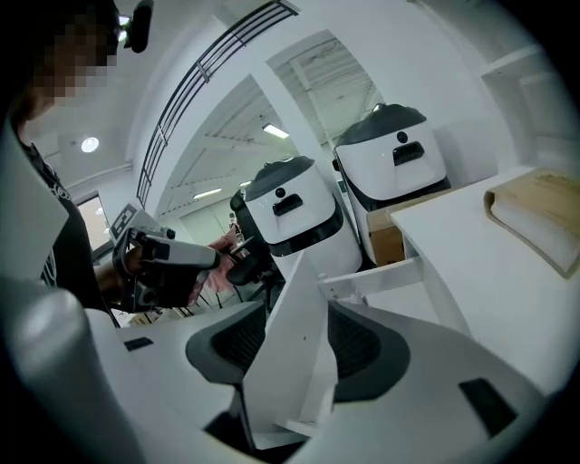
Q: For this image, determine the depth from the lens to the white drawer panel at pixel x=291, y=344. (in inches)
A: 8.6
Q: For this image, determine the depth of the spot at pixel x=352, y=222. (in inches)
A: 38.4
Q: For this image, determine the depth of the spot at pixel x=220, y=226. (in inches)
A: 221.6
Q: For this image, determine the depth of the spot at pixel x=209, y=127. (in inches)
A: 65.9
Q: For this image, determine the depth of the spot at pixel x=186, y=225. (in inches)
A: 175.0
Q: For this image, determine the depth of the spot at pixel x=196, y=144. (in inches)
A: 72.3
